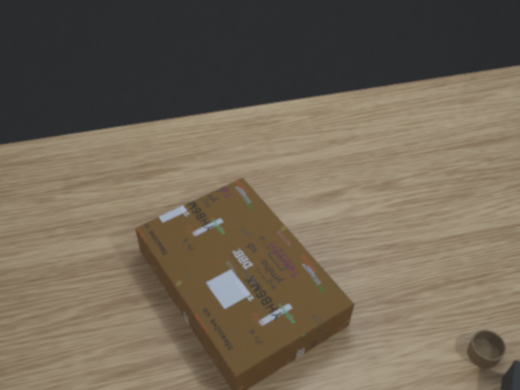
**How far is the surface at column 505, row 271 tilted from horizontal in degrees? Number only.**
0

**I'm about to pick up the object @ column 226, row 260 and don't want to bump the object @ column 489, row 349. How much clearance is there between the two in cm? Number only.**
11

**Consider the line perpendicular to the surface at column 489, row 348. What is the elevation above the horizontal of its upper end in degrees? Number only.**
89

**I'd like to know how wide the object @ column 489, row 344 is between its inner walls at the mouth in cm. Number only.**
3

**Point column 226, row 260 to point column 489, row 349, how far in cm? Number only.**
27

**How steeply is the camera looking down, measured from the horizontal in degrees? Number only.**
48

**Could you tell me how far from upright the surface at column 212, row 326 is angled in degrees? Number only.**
90

